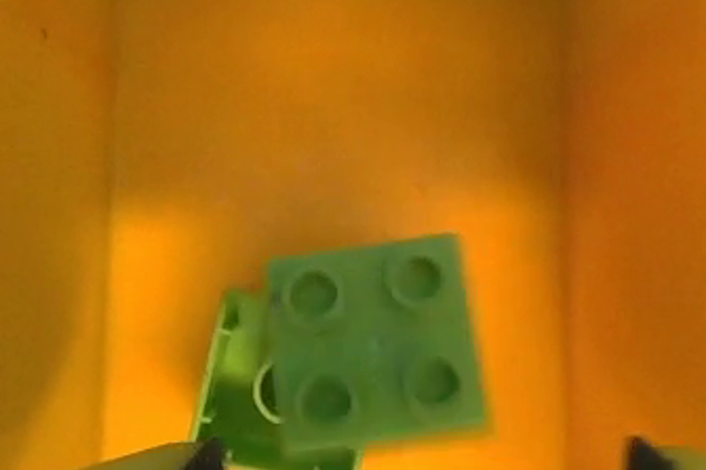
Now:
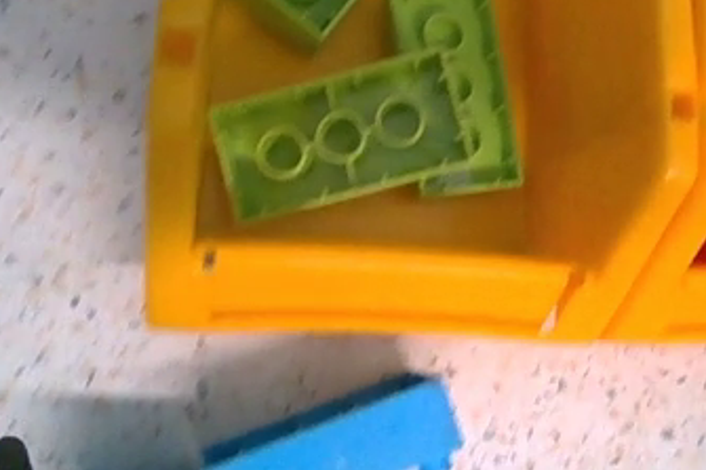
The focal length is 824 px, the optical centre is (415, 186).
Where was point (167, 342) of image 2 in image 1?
out of view
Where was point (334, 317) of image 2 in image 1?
out of view
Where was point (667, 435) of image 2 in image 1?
out of view
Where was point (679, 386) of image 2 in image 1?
out of view
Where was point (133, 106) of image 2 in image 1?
hidden
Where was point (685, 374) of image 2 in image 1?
out of view
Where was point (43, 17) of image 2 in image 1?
out of view
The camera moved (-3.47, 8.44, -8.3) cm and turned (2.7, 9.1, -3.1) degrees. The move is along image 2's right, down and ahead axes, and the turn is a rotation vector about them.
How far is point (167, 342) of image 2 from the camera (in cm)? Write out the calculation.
In image 1: out of view, so can't triangulate
Depth ≈ 22.5 cm
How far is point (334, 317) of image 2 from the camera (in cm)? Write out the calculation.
In image 1: out of view, so can't triangulate
Depth ≈ 20.5 cm
